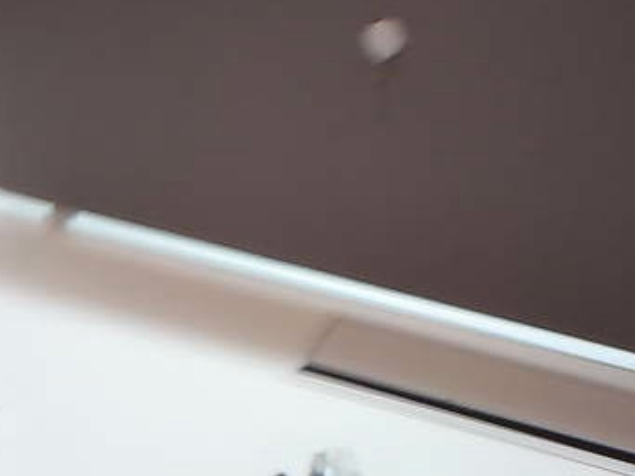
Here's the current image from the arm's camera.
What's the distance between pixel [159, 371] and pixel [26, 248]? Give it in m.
0.246 m
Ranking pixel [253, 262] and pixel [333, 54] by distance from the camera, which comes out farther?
pixel [253, 262]
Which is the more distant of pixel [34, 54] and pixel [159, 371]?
pixel [34, 54]
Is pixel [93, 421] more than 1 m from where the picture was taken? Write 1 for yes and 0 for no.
0
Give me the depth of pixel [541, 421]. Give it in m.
0.652 m
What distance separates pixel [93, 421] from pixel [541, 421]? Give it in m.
0.329 m
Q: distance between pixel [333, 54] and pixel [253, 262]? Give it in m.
0.244 m
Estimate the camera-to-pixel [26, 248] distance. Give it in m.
0.831 m
